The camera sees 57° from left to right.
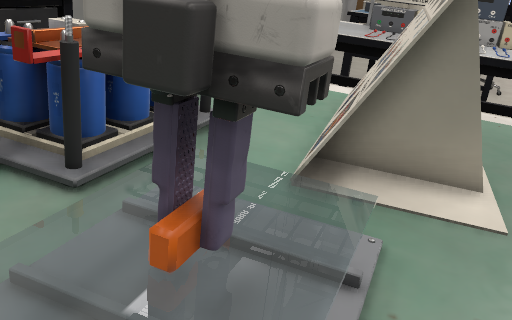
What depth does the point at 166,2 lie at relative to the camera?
6.80 inches

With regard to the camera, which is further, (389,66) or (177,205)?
(389,66)

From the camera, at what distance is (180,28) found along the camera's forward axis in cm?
17.3

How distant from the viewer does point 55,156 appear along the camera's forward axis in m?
0.417

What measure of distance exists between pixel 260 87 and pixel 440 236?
0.259 meters

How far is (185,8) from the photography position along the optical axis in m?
0.170

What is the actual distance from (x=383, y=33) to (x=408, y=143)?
68.88 inches

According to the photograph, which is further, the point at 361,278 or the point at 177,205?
the point at 361,278

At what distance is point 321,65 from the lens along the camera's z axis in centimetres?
20.2

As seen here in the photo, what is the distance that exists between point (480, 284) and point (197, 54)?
26.1 cm

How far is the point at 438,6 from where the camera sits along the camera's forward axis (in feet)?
1.326

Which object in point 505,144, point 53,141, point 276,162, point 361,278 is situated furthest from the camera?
point 505,144

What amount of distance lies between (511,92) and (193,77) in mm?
6647

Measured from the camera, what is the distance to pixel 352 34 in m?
1.903

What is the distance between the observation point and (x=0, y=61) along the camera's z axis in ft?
1.405

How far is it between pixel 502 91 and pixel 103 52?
657.9 cm

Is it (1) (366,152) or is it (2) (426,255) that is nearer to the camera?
(2) (426,255)

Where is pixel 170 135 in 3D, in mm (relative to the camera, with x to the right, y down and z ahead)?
(-42, -12, 231)

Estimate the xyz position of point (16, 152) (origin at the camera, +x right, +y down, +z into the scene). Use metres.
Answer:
(-0.213, -0.007, 0.416)

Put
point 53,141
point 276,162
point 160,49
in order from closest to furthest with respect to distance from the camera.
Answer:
point 160,49 < point 53,141 < point 276,162

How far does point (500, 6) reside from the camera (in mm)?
2004

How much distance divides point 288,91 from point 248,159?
30.8 centimetres

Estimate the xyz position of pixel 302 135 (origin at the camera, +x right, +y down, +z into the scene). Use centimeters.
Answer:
(5.9, -3.1, 59.0)
